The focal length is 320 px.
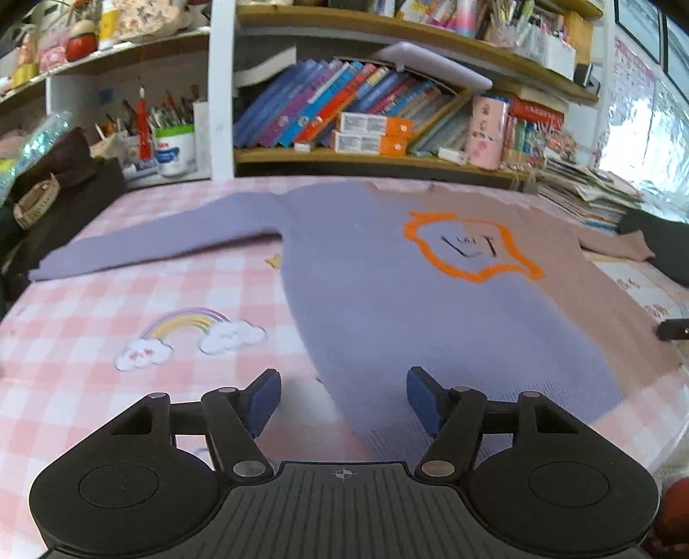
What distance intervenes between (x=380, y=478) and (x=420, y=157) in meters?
0.676

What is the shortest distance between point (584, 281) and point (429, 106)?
0.519m

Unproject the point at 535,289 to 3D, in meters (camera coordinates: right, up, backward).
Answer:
(0.165, 0.007, -0.245)

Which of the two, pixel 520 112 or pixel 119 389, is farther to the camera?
pixel 520 112

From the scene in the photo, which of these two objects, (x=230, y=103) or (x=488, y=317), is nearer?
(x=488, y=317)

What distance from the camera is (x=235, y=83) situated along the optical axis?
0.462 metres

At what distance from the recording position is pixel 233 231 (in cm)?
31.5

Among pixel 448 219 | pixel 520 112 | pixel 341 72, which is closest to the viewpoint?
pixel 448 219

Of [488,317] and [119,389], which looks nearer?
[119,389]

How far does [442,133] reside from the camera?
637 millimetres

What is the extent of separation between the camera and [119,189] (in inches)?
18.35

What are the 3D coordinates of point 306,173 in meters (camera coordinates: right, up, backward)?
(-0.074, 0.243, -0.601)

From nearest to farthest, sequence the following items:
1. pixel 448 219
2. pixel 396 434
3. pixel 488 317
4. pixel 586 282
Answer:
pixel 396 434 → pixel 488 317 → pixel 586 282 → pixel 448 219

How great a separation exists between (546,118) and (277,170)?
28.36 inches

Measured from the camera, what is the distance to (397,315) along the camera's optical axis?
211mm

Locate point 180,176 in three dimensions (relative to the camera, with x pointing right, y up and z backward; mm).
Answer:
(-327, 241, -552)

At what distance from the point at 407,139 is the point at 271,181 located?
1.002 ft

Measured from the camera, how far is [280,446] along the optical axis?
14.3cm

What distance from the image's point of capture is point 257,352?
19.4cm

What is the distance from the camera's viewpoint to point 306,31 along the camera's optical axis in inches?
19.27

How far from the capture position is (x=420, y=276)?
254 mm

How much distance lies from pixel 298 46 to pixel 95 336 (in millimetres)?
671

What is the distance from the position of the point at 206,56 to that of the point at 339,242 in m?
0.691
